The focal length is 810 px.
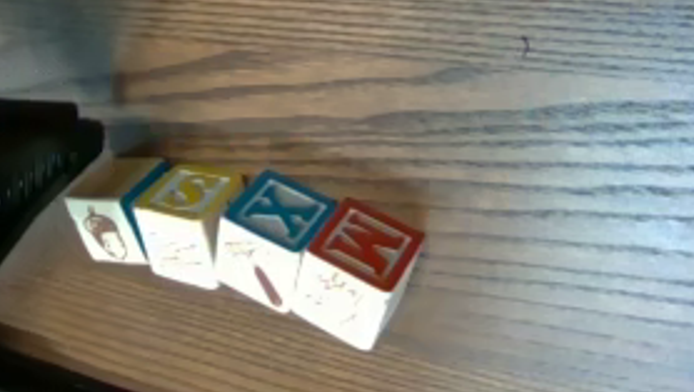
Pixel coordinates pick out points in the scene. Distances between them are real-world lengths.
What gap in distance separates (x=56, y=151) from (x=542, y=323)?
0.17 meters

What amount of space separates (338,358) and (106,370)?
163 millimetres

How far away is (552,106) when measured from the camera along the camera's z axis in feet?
0.71

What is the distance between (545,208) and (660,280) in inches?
1.48

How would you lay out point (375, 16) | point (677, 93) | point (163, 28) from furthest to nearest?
point (163, 28) > point (375, 16) > point (677, 93)

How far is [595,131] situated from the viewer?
0.711ft

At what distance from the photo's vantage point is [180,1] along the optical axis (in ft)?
0.84

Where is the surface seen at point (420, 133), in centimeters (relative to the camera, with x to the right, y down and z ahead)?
(2.2, -1.9, 24.3)

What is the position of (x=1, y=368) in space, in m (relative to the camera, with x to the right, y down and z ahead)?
(-0.197, 0.098, 0.451)

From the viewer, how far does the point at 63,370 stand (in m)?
0.45

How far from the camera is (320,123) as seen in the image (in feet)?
0.85

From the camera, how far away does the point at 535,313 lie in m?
0.26

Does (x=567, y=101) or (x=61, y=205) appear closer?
(x=567, y=101)

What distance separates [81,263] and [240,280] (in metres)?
0.14

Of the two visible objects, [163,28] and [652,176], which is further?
[163,28]

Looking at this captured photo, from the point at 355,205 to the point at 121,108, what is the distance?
0.10 meters

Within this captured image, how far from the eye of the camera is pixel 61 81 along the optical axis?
0.31 meters

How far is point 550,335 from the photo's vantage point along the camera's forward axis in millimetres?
266

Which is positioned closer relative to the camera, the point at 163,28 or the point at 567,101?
the point at 567,101

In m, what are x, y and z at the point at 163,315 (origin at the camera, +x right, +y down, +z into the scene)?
(-0.084, 0.055, 0.368)

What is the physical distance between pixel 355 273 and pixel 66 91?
142 millimetres

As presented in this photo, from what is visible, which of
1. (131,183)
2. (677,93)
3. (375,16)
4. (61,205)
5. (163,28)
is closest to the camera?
(677,93)

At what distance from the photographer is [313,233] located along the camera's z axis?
0.26 m
